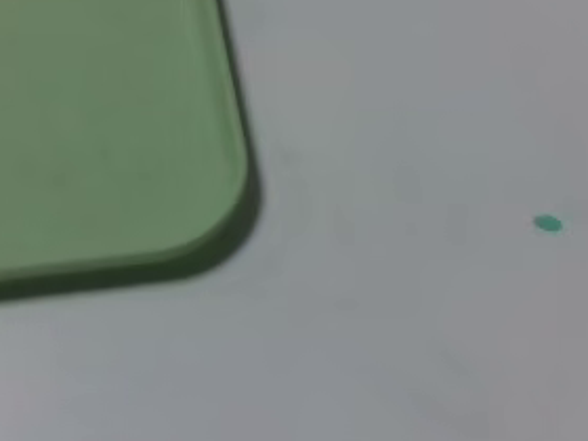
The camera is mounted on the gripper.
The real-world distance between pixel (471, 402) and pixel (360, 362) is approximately 3.4 centimetres.
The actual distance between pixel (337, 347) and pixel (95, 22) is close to 13.7 centimetres.
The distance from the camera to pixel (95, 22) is 42.2 centimetres.
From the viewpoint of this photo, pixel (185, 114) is 40.9 centimetres away.
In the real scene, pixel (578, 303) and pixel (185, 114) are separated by 13.5 centimetres, point to point.
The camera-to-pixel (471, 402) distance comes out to 37.7 centimetres.
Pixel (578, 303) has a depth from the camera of 39.6 centimetres.
